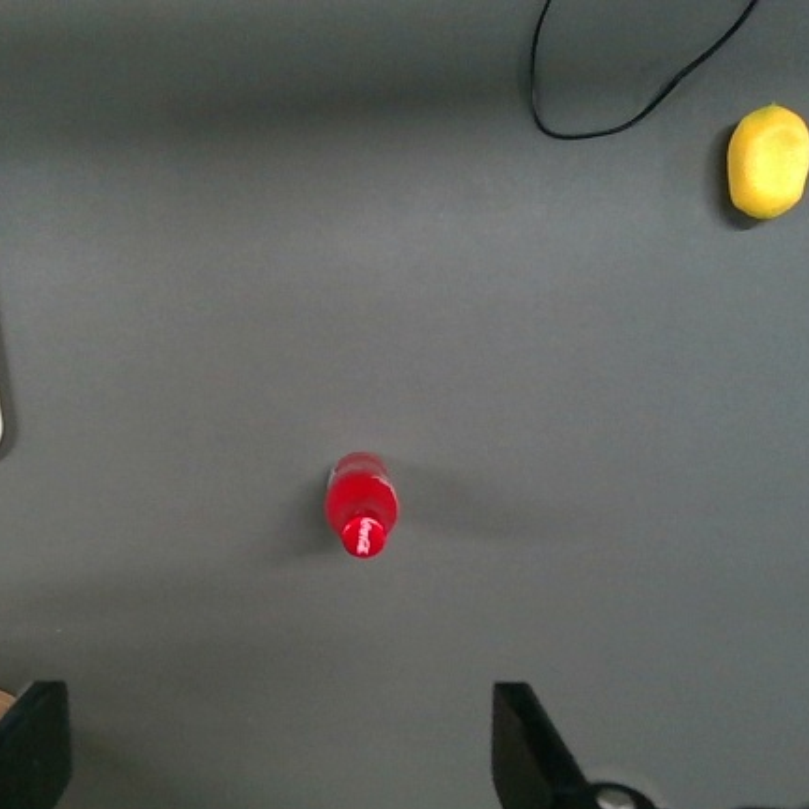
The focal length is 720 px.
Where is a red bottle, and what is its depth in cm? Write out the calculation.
Location: (359, 505)
Opposite edges: (324, 505), (398, 505)
Apparent size = 398 - 324 = 74 px
True size: about 5.1 cm
Depth = focal length * true size / apparent size = 720 * 5.1 / 74 = 49.6 cm
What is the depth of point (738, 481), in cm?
61.3
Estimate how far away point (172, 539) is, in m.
0.634
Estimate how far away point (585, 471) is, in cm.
61.6
